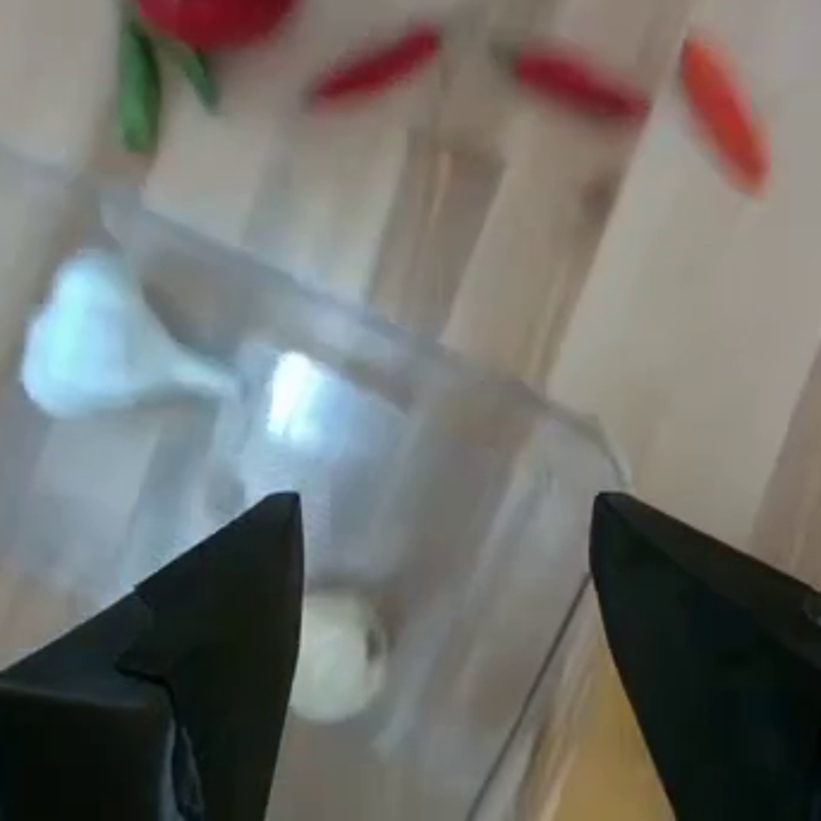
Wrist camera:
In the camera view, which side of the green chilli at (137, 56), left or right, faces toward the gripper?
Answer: Right.
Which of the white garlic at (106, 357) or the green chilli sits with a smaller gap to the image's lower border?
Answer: The white garlic.
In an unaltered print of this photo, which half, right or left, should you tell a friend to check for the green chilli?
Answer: Left.
